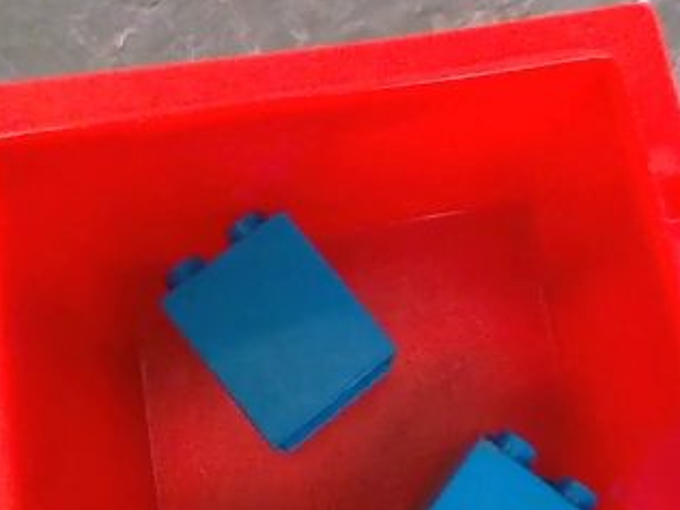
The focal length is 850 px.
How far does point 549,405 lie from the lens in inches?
7.79

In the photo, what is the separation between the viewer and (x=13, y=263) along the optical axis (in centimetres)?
13.7

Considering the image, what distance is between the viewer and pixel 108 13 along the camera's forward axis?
0.226 meters

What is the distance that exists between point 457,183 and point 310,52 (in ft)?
0.189

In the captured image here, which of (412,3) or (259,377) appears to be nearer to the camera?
(259,377)

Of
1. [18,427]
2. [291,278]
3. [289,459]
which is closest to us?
[18,427]

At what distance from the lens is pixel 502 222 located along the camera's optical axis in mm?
207

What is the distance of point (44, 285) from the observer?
0.487 ft

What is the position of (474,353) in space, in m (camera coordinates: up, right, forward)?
(-0.024, 0.033, 0.201)

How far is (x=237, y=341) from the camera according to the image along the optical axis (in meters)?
0.171

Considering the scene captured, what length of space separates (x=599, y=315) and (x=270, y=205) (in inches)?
2.78

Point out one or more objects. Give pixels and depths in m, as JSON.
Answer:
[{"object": "low red plastic tray", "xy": [317, 72], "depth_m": 0.136}]

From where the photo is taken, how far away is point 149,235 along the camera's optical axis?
17.2 centimetres

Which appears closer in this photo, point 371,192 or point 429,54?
point 429,54

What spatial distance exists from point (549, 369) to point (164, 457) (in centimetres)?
9.2

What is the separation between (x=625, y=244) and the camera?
0.144 metres

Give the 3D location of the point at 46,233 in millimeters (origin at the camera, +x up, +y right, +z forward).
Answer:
(4, -49, 148)

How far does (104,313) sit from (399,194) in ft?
0.218
